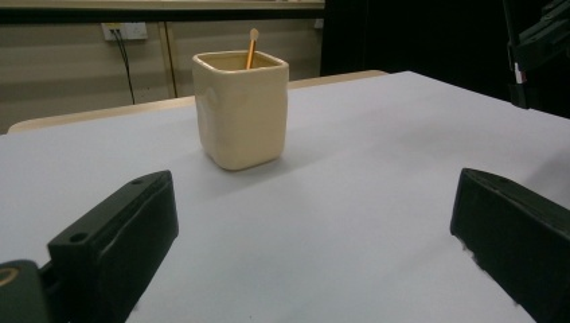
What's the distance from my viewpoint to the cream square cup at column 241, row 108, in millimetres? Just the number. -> 277
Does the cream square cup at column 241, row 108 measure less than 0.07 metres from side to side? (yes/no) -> no
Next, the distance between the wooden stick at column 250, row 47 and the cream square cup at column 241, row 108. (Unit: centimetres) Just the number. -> 9.5
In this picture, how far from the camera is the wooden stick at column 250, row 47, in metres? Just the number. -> 0.330
